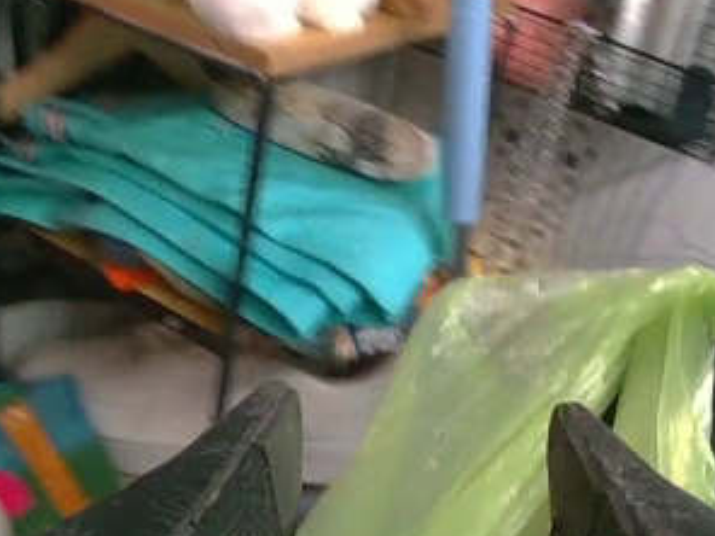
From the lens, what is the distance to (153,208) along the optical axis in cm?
55.7

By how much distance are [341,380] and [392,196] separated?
0.466ft

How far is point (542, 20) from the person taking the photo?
0.698 meters

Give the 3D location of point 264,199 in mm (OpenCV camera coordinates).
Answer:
(-53, -40, 559)

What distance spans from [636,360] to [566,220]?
765mm

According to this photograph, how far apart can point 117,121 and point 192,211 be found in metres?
0.096

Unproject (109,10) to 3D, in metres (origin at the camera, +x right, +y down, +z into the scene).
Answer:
(-0.129, -0.135, 0.511)

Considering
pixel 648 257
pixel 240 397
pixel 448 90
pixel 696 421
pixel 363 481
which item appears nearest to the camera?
pixel 696 421

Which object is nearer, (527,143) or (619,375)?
(619,375)

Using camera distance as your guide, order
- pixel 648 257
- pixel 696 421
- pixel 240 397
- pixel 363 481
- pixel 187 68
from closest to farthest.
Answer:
1. pixel 696 421
2. pixel 363 481
3. pixel 240 397
4. pixel 187 68
5. pixel 648 257

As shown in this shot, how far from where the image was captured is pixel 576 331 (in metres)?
0.206

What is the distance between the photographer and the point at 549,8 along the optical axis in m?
0.751

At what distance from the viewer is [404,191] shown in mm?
620

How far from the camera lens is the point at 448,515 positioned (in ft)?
0.651

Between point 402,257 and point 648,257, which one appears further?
point 648,257

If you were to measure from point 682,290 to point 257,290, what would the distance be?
1.153ft

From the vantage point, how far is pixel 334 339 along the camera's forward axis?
561 mm

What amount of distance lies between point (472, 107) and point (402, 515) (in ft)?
1.257

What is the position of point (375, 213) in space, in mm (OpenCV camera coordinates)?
(12, -33, 582)

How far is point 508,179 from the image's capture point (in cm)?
96.7

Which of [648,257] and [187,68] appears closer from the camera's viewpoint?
[187,68]

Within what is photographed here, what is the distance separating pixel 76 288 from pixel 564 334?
0.636 metres

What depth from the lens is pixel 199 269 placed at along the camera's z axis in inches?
21.44
